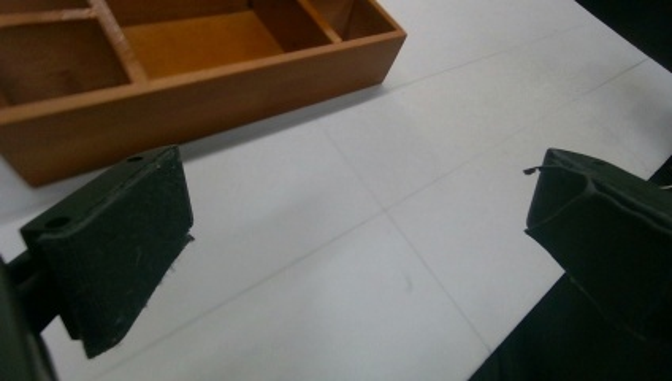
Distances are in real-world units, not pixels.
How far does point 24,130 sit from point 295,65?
142mm

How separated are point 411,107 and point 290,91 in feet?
0.379

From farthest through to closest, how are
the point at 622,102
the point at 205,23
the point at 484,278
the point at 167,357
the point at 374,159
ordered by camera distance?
the point at 622,102, the point at 205,23, the point at 374,159, the point at 484,278, the point at 167,357

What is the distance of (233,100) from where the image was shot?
21.3 centimetres

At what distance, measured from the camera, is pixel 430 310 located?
0.681ft

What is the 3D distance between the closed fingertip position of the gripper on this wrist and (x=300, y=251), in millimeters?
107

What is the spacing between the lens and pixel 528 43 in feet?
1.399

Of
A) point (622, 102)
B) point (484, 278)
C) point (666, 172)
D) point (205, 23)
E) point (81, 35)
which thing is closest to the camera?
point (81, 35)

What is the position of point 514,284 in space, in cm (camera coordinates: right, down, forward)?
(12.2, 6.5, 23.5)

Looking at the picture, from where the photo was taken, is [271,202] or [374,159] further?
[374,159]

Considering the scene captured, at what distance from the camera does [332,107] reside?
0.899ft

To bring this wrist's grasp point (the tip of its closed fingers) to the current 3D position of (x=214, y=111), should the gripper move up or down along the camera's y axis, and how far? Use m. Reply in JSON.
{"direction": "up", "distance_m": 0.044}

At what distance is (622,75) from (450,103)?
1.030ft

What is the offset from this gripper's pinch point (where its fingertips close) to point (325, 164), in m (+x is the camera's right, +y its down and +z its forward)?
(-0.012, -0.014, 0.135)

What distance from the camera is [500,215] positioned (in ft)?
0.867

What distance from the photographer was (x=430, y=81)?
1.077ft

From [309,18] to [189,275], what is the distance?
0.618ft

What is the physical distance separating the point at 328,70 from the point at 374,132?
6.0 cm

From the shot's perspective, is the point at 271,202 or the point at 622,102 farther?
the point at 622,102

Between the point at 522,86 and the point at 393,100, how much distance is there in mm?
172

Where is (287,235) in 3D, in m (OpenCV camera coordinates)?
(-0.029, 0.027, 0.206)

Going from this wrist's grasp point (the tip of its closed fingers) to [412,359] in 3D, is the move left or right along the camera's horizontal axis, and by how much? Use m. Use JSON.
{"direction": "right", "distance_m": 0.038}

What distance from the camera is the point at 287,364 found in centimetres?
17.1

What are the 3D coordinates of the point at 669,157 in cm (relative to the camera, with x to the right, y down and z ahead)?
(37.6, -3.7, 38.6)

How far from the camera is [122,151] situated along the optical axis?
19.4cm

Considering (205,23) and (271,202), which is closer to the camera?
(271,202)

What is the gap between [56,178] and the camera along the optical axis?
18.2cm
